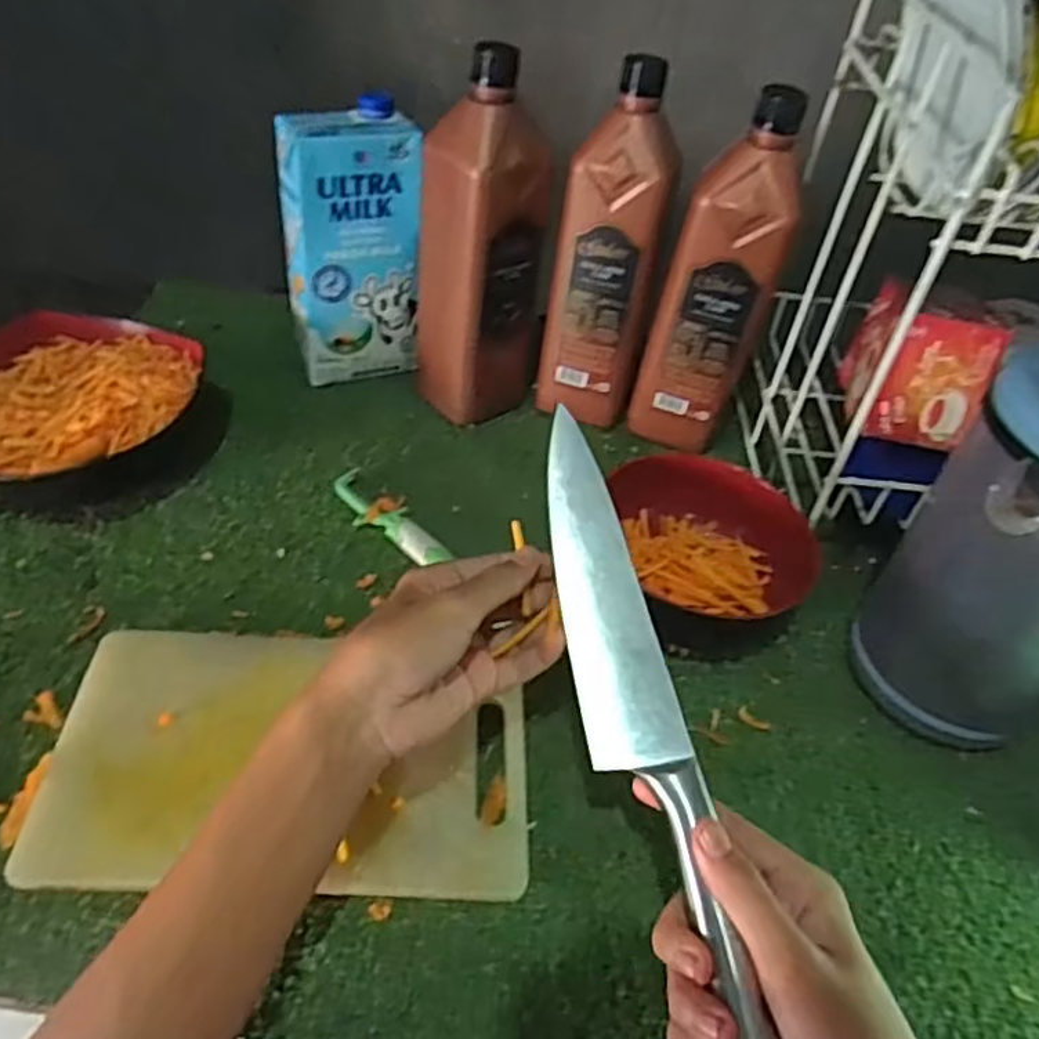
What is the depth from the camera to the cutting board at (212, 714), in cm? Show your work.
Opposite edges: (33, 795), (527, 808)
True size across the line of sight ≈ 26.3 cm
Size in the image = √((527 - 33)² + (808 - 795)²) = 494 px
Focal length ≈ 840 px
Distance from the camera = focal length · true size / size in the image = 840 · 26.3 / 494 = 44.7 cm
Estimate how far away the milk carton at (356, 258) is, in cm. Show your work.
Opposite edges: (360, 97), (380, 376)
True size across the line of sight ≈ 21.9 cm
Size in the image = √((380 - 360)² + (376 - 97)²) = 280 px
Distance from the camera = focal length · true size / size in the image = 840 · 21.9 / 280 = 65.7 cm
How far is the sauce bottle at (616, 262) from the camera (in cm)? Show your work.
Opposite edges: (651, 53), (569, 411)
True size across the line of sight ≈ 26.8 cm
Size in the image = √((651 - 569)² + (411 - 53)²) = 367 px
Distance from the camera = focal length · true size / size in the image = 840 · 26.8 / 367 = 61.3 cm
